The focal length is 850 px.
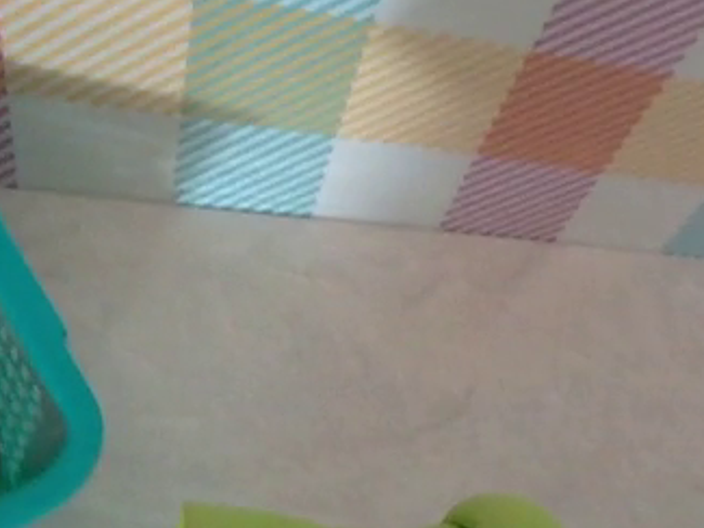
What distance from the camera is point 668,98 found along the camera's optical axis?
0.484 m

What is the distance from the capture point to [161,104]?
47.4 centimetres

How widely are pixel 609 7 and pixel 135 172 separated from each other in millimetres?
285

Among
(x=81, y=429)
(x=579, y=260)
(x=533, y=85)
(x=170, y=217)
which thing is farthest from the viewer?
(x=579, y=260)

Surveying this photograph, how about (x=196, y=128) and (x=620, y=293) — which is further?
(x=620, y=293)

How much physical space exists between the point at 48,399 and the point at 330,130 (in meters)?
0.220

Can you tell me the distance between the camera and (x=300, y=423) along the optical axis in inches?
18.98

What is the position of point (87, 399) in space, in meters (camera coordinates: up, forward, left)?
(-0.055, 0.355, 0.105)

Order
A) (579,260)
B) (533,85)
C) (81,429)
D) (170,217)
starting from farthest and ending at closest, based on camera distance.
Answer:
(579,260) → (170,217) → (533,85) → (81,429)

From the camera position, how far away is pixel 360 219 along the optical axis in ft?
1.858

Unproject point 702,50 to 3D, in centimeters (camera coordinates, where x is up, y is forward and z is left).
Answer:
(11.9, 45.3, -19.5)

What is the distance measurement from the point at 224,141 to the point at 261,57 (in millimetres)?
68

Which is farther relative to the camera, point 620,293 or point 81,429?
point 620,293

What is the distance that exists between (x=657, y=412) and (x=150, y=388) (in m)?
0.316

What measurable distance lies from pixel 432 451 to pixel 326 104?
0.677 feet

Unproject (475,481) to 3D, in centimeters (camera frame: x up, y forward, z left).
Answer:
(-12.6, 48.5, -7.2)

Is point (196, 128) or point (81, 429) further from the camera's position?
point (196, 128)

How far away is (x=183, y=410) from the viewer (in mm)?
472

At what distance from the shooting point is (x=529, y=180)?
54.2 cm

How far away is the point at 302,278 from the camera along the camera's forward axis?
0.534 m

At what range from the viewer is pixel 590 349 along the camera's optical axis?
55.5 centimetres

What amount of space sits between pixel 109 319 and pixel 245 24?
181 millimetres

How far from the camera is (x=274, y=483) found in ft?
1.508
